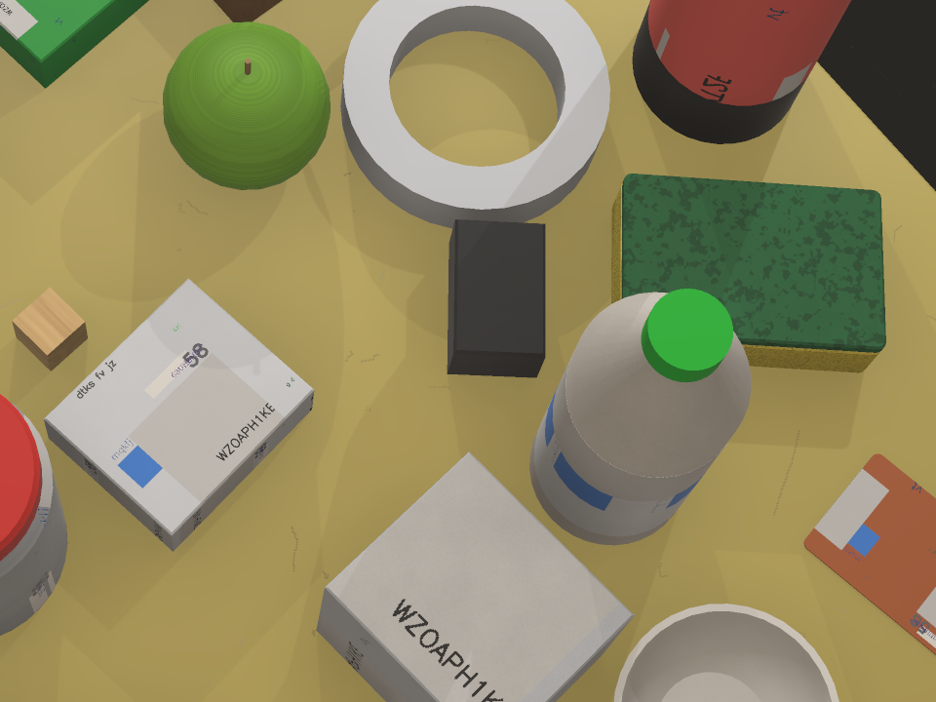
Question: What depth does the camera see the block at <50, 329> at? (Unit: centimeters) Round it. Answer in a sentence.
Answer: The camera is separated from the block at <50, 329> by 91 cm.

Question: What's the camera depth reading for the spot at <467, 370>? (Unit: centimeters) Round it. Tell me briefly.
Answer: The depth of the spot at <467, 370> is 93 cm.

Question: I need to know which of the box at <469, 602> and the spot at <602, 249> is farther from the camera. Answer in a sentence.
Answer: Comparing how far the box at <469, 602> and the spot at <602, 249> are from the camera, the farther is the spot at <602, 249>.

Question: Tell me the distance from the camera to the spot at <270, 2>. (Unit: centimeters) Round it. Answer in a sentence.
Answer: The range from the camera to the spot at <270, 2> is 98 cm.

